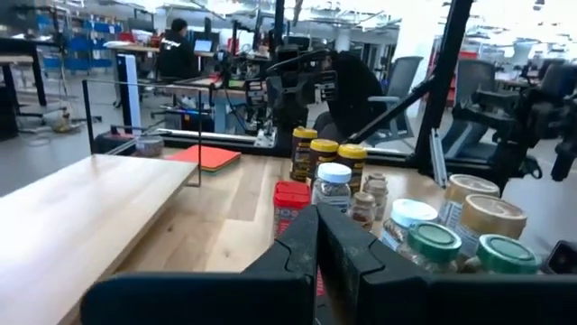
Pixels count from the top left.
In tool coordinates, the vertical delta from the gripper's pointing axis to the lid seen at [434, 240] is 94 mm down.
The lateral move that lines the hand up with the lid seen at [434, 240] is 115 mm to the right.
Counting only the direction the gripper points, the lid seen at [434, 240] is ahead of the jaw tips by 121 mm.
